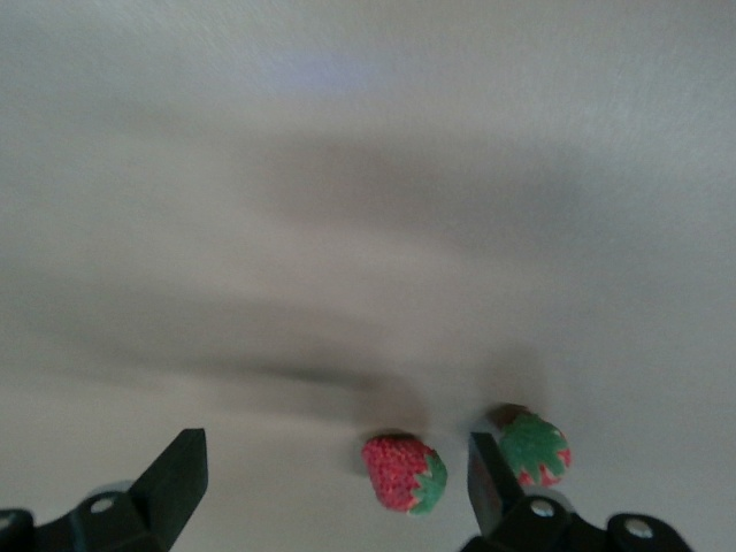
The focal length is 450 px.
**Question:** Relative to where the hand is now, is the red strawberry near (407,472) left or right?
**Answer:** Right

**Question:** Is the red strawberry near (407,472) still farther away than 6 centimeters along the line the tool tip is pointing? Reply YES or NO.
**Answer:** NO

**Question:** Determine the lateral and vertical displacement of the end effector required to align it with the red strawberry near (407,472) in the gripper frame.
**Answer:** 2.7 centimeters to the right / 2.8 centimeters down

